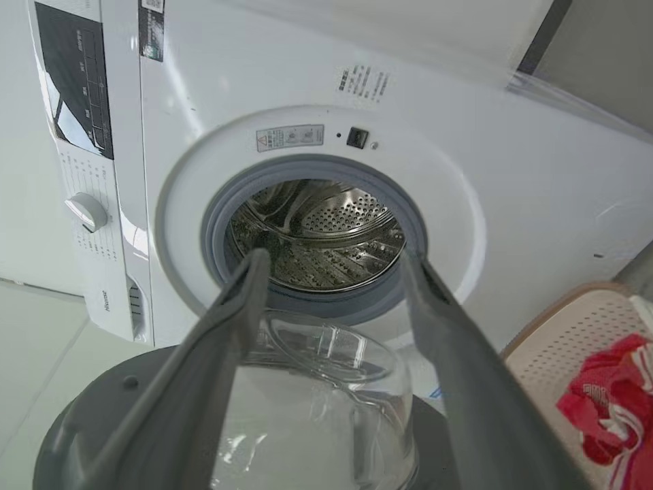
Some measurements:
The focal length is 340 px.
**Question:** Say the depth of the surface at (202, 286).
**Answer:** Depth: 57.4 cm.

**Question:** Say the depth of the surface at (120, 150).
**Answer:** Depth: 40.8 cm.

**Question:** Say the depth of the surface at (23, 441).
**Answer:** Depth: 101.3 cm.

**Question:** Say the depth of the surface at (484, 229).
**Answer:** Depth: 45.9 cm.

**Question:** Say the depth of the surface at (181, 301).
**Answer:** Depth: 57.5 cm.

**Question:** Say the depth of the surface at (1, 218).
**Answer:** Depth: 113.5 cm.

